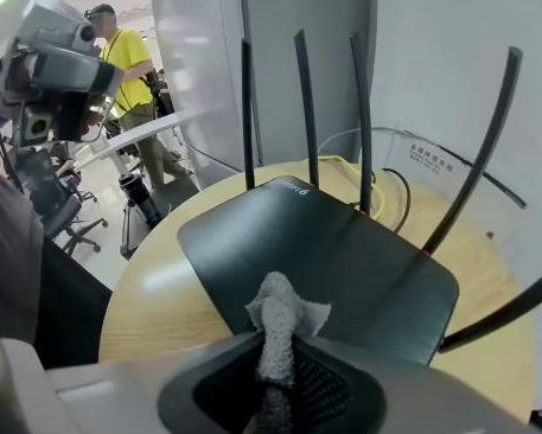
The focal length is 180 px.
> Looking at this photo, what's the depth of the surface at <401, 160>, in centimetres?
36.7 centimetres
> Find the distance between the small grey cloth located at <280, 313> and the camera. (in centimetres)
9.6 centimetres
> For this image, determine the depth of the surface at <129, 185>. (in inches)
21.9 inches
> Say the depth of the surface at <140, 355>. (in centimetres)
12.2 centimetres
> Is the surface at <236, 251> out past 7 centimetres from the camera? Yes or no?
yes
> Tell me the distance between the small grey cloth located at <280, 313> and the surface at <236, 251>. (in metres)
0.076 metres
